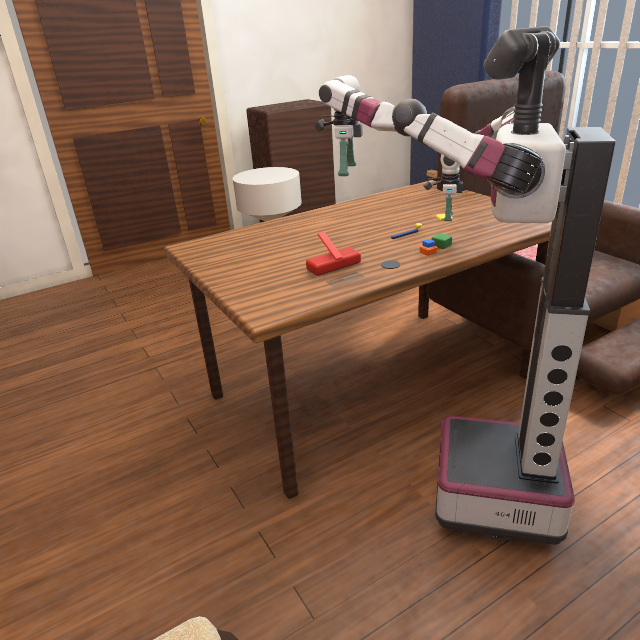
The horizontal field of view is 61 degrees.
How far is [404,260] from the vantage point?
6.621 ft

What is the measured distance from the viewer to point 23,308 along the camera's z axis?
12.143 ft

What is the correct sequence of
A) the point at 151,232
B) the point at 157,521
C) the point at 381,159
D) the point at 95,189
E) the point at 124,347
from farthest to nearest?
the point at 381,159
the point at 151,232
the point at 95,189
the point at 124,347
the point at 157,521

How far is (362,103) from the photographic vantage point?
1.36 meters

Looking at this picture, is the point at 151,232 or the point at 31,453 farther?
the point at 151,232

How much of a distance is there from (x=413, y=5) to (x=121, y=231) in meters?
3.05

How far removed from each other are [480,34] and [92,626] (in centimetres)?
433.8

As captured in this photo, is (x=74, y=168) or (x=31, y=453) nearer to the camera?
(x=31, y=453)

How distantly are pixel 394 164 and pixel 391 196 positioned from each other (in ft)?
8.73

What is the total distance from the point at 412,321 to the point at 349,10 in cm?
278.0

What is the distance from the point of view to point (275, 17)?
4092 millimetres

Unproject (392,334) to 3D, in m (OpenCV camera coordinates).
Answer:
(0.415, 0.083, 3.102)

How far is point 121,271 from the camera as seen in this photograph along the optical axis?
163.87 inches

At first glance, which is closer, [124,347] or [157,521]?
[157,521]

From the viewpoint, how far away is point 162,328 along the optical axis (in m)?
3.33

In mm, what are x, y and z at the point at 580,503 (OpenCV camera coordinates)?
(953, 671, 1983)

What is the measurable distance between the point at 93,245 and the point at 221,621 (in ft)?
10.13

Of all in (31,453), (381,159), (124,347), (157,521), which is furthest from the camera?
(381,159)

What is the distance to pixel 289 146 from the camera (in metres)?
3.99

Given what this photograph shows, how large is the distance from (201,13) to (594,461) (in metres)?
3.73

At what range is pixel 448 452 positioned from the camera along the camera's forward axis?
1915mm

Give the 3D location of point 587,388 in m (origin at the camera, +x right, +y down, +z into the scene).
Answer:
(1.265, 0.324, 2.563)

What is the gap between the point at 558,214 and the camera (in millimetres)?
1419
